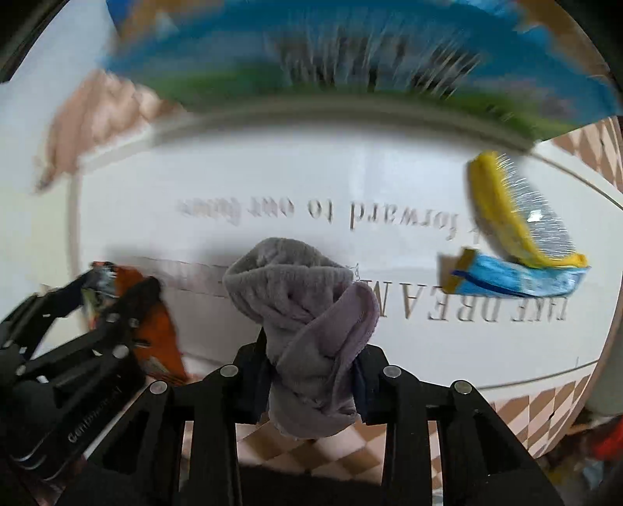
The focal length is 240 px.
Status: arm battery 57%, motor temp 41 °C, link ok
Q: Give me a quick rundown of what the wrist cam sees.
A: A black gripper is over a white surface with printed text and a brown checkered border, with a bunched grey-purple cloth between its jaws. A yellow and silver item and a small blue packet lie to the right, and a large blue and green packet is along the top. A second black gripper on the left has an orange item at its jaws.
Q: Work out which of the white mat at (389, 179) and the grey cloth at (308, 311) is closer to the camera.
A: The grey cloth
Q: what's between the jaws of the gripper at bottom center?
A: A bunched grey-purple cloth
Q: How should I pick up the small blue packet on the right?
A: Pinch it gently across its narrow side, taking care not to drag the yellow and silver item touching it.
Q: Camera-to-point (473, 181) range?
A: 13.7 centimetres
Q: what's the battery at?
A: The arm battery is at 57%.
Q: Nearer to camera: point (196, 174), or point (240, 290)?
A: Point (240, 290)
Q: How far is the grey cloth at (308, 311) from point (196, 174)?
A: 15.9 centimetres
